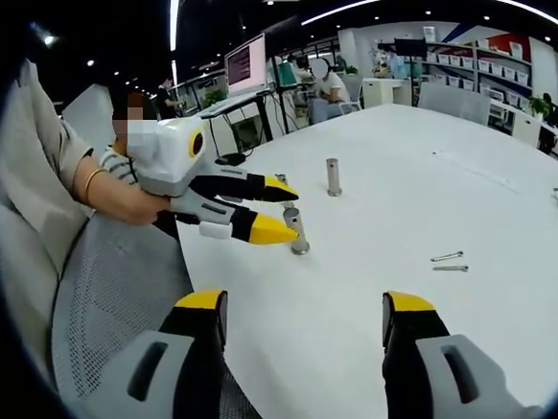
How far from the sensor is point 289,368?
0.150m

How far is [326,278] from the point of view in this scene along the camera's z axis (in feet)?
0.738

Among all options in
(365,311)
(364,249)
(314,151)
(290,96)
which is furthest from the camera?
(290,96)

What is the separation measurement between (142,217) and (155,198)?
28mm

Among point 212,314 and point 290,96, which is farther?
point 290,96

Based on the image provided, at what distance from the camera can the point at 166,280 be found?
256mm

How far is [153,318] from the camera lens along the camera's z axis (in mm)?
184

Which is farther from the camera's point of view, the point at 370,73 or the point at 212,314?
the point at 370,73

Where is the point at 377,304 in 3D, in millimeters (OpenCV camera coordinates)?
(102, 102, 179)

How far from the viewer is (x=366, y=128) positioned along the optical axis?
617 millimetres

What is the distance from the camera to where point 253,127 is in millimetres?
2572

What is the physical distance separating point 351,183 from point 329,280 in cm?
21.3

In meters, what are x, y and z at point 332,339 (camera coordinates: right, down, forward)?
(0.049, 0.129, 0.164)

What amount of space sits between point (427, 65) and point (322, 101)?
143.47 inches

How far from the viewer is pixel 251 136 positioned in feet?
8.801

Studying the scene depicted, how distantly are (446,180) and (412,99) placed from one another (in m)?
3.826

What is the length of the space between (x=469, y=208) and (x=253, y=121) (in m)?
2.627

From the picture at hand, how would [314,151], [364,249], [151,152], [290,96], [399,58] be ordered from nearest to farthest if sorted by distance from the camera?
[151,152] < [364,249] < [314,151] < [290,96] < [399,58]

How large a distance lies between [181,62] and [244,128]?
3.873 meters

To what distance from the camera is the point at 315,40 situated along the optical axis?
385.9 centimetres

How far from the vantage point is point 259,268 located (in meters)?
0.261

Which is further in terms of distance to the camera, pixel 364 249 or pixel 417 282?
pixel 364 249

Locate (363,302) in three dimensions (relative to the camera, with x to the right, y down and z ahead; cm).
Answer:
(8.8, 10.0, 18.6)
